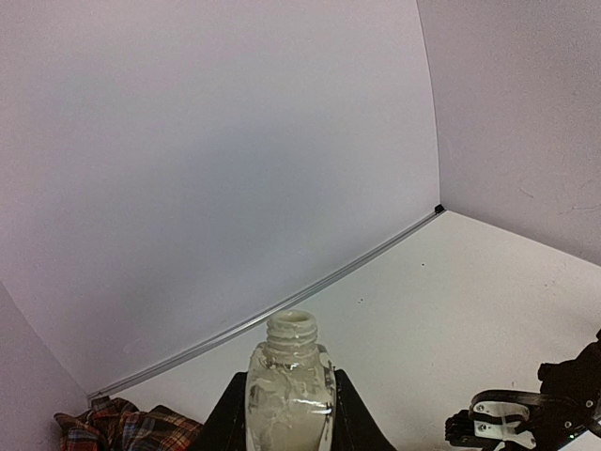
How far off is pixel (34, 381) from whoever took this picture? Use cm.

around 38.7cm

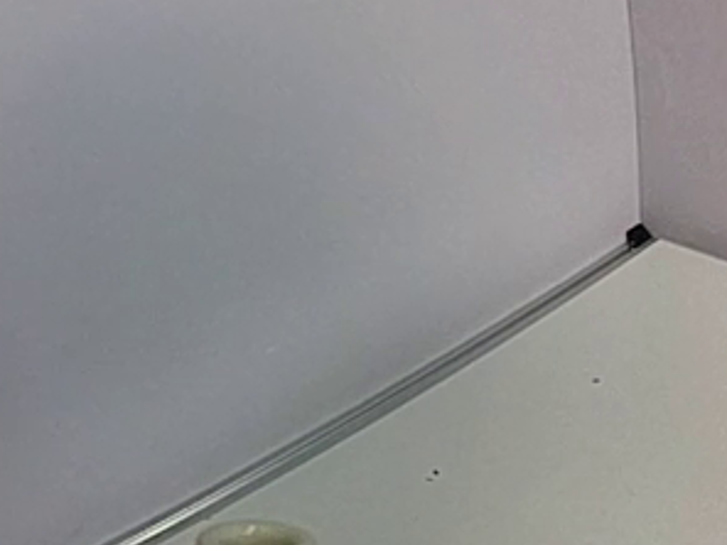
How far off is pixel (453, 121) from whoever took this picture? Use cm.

around 79.1cm

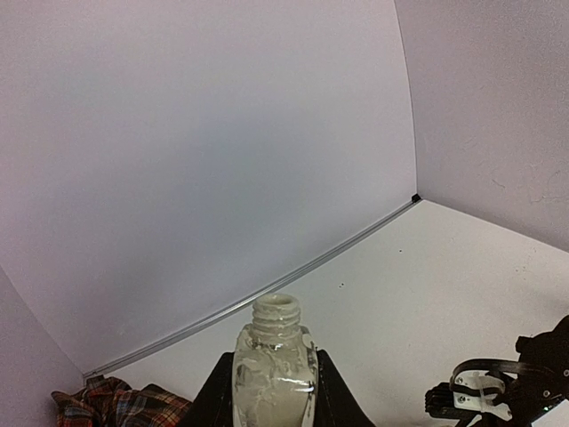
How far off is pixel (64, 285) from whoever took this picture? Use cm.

around 50.9cm

